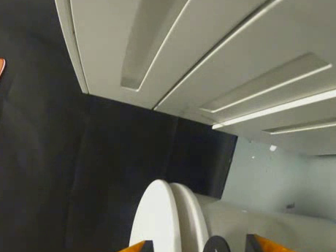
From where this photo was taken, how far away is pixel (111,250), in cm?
roughly 91 cm
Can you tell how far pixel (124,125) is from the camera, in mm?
roughly 950 mm
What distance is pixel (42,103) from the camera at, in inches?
roughly 34 in
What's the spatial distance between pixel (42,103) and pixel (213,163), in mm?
roughly 799 mm
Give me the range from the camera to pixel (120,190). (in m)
roughly 0.93 m
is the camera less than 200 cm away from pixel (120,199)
yes
